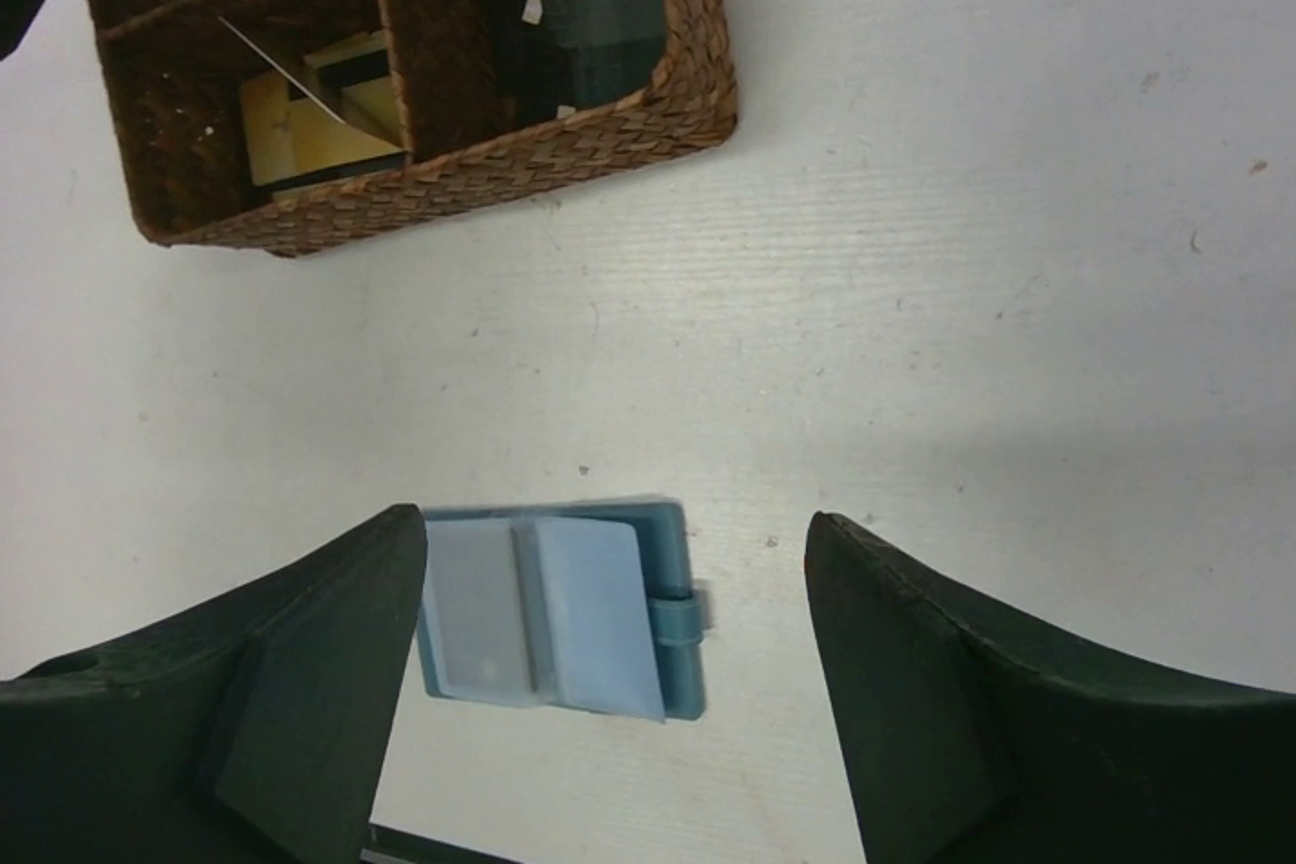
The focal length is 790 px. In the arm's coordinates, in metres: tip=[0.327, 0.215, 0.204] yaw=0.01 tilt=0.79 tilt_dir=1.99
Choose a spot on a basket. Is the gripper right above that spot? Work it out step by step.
Basket: at (176, 64)
Going straight down, the gripper lands at: (799, 398)
Offset right in the image ≈ -0.289 m
Offset up in the image ≈ 0.153 m
Image right, in the arm's axes = (cos(yaw), sin(yaw)) = (cos(0.01), sin(0.01)) = (1.000, 0.010)
Image up, in the arm's axes = (-sin(yaw), cos(yaw)) = (-0.010, 1.000)
Move = offset right · image right + offset up · image up = -0.289 · (1.000, 0.010) + 0.153 · (-0.010, 1.000) = (-0.291, 0.150) m
Target = tip + move = (0.327, 0.215) + (-0.291, 0.150) = (0.036, 0.365) m
Length of the move = √((-0.291)² + 0.150²) = 0.327 m
Lined up (within 0.02 m)? 0.327 ≥ 0.02, so no
